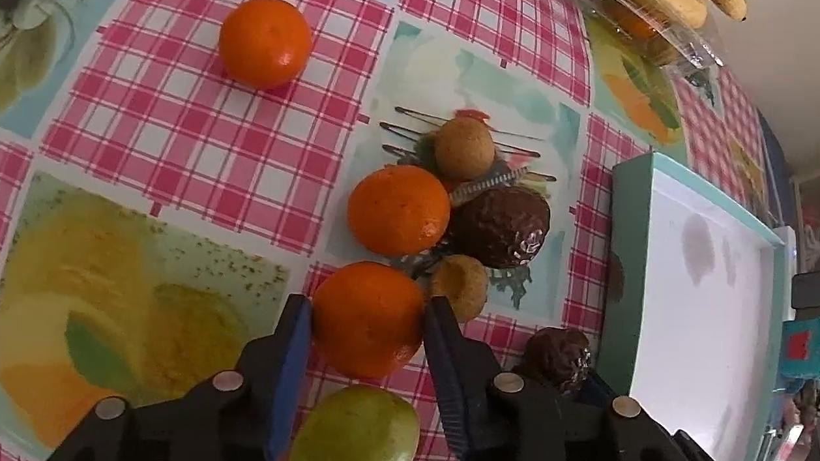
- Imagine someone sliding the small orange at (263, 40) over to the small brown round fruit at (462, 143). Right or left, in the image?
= right
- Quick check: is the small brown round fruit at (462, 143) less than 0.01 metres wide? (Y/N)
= N
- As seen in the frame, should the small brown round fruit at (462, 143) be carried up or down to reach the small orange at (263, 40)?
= up
